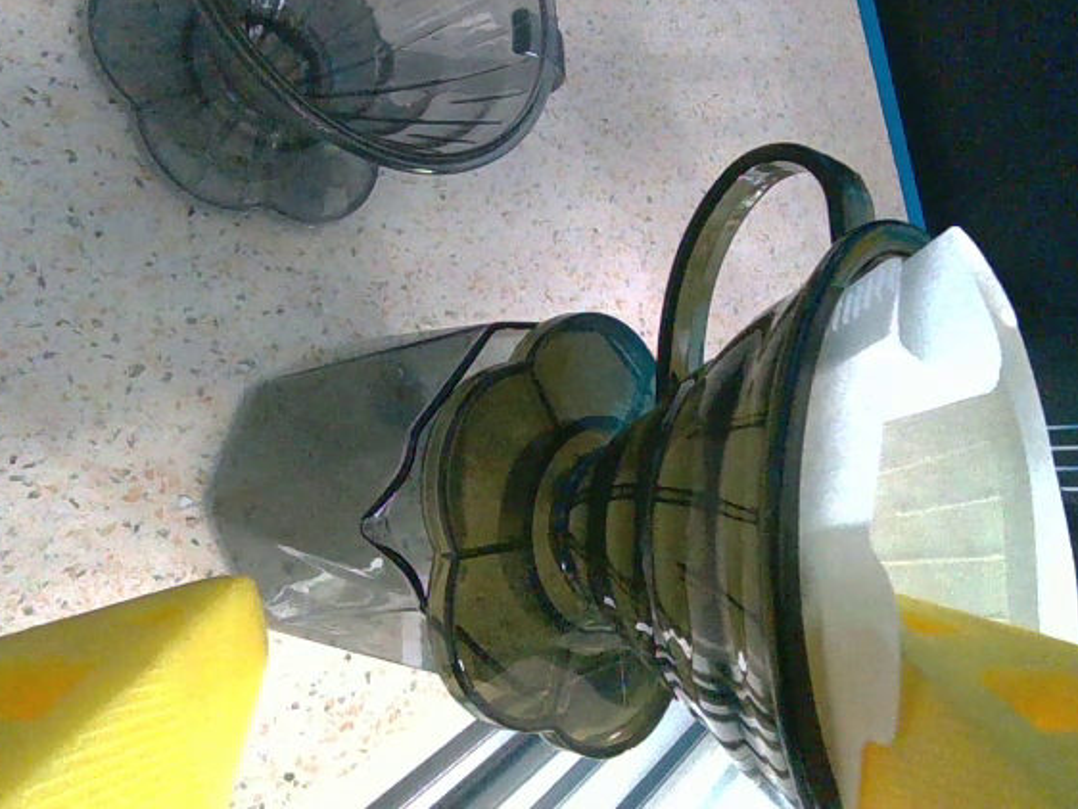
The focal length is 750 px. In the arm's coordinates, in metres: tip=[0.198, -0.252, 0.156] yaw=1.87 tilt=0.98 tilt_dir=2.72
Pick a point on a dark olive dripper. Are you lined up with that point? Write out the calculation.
Dark olive dripper: pixel (716, 522)
Where the gripper would land if lowered straight down: (150, 555)
Error right in the image ≈ 0.019 m
Error up in the image ≈ 0.012 m
Image right, in the arm's axes = (cos(yaw), sin(yaw)) = (cos(1.87), sin(1.87)) = (-0.295, 0.956)
Image up, in the arm's axes = (-sin(yaw), cos(yaw)) = (-0.956, -0.295)
Move = error right * image right + error up * image up = 0.019 * (-0.295, 0.956) + 0.012 * (-0.956, -0.295) = (-0.017, 0.015) m
Goal = tip + move = (0.198, -0.252) + (-0.017, 0.015) = (0.181, -0.237) m
Length of the move = sqrt((-0.017)^2 + 0.015^2) = 0.023 m
Lined up (within 0.02 m)? 0.023 >= 0.02, so no
